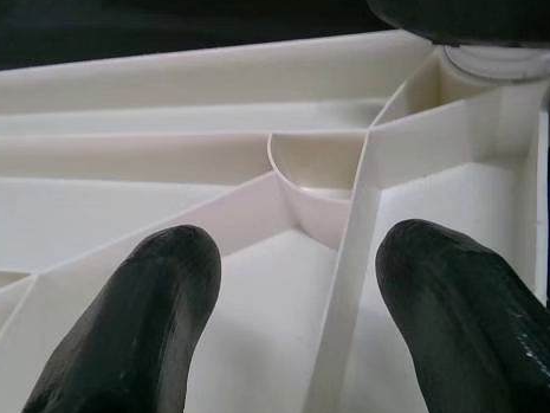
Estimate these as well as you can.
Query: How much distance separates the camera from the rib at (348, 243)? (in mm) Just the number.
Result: 153
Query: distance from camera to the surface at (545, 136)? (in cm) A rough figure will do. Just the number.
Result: 16
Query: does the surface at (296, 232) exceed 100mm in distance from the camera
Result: yes
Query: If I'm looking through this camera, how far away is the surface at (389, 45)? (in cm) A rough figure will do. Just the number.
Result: 19
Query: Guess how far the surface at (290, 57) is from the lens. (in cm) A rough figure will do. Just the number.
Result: 21
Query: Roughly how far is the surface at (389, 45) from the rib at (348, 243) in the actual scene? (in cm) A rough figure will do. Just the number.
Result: 9
